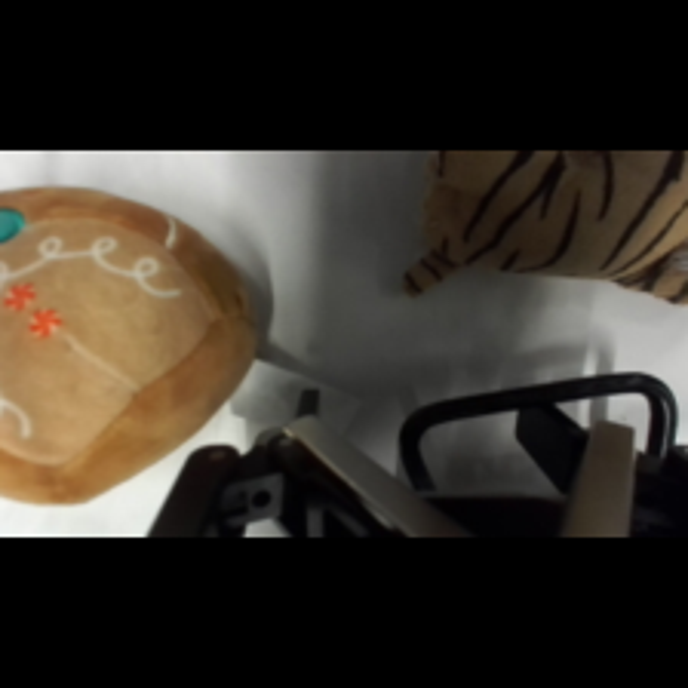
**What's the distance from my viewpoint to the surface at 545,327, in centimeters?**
Approximately 17.0 centimeters.

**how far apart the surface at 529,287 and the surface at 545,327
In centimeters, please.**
approx 2.0 centimeters

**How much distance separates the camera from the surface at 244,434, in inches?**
Somewhere near 6.9 inches.

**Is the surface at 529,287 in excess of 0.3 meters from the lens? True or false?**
False

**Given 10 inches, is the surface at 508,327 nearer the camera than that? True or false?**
True

